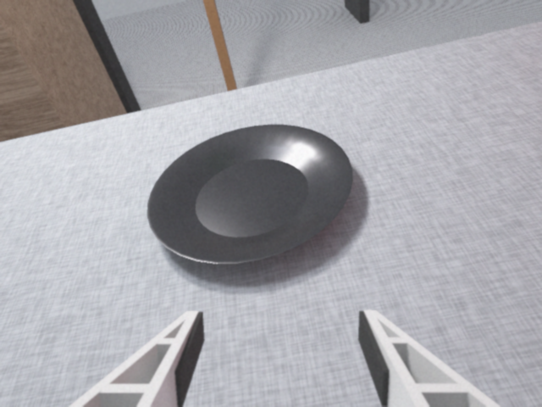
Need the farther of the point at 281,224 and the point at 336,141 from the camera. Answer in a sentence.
It's the point at 336,141.
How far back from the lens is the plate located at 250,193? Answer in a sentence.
The camera is 42.7 centimetres from the plate located at 250,193.
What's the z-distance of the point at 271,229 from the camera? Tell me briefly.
Approximately 38.1 centimetres.
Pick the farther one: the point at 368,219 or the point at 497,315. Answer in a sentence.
That's the point at 368,219.
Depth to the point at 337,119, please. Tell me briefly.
51.3 centimetres from the camera.
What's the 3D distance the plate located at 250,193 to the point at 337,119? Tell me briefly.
~17.3 centimetres
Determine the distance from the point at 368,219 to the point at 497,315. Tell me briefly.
Estimated: 13.3 centimetres.
